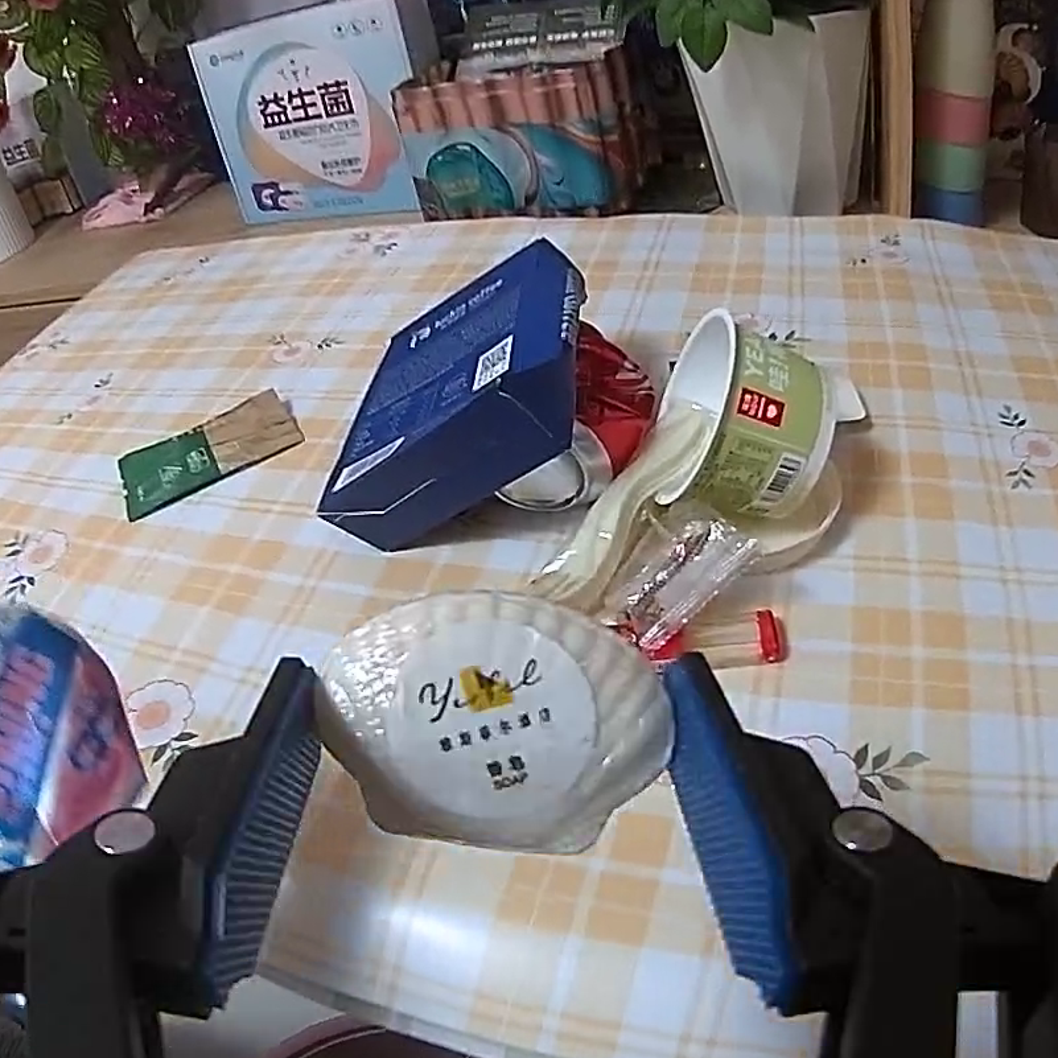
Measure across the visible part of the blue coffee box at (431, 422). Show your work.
Actual span ≈ 13.7 cm
Edges: (323, 494), (576, 327)
Span in the image = √((576 - 323)² + (494 - 327)²) = 303 px
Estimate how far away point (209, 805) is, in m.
0.084
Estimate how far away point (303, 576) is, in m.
0.386
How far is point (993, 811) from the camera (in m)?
0.227
